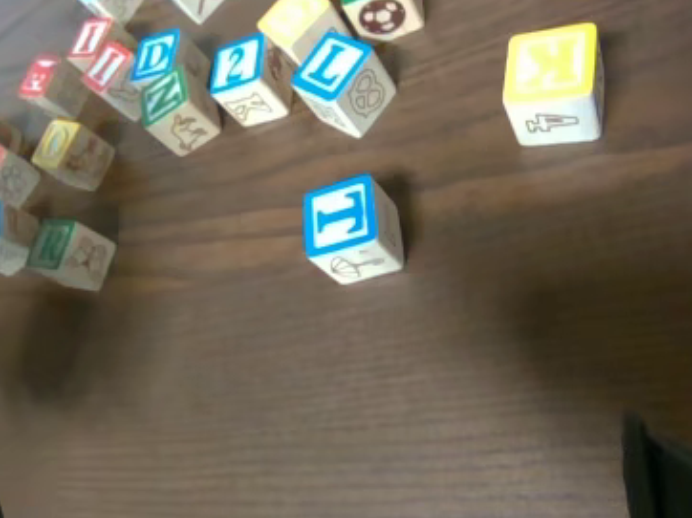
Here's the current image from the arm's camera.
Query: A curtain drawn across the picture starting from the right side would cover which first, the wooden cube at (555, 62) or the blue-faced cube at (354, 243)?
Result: the wooden cube
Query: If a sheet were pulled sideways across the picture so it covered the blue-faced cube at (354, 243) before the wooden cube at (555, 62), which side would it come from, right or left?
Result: left
